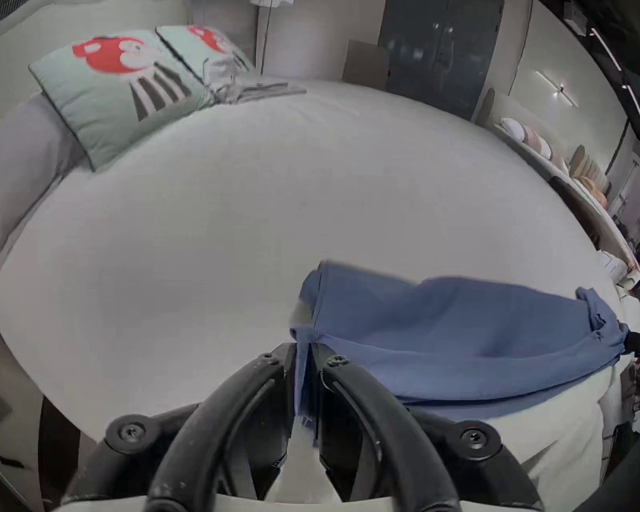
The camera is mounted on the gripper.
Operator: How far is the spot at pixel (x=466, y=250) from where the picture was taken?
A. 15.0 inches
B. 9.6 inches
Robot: B. 9.6 inches
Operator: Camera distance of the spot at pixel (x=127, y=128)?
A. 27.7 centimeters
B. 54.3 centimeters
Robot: A. 27.7 centimeters
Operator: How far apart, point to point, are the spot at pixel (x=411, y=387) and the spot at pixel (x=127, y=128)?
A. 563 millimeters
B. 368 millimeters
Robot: A. 563 millimeters
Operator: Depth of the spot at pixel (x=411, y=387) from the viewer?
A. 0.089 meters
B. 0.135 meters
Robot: B. 0.135 meters
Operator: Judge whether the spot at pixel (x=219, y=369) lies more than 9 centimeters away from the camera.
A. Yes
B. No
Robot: A. Yes
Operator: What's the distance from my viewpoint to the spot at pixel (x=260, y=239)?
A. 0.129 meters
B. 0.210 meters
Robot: B. 0.210 meters
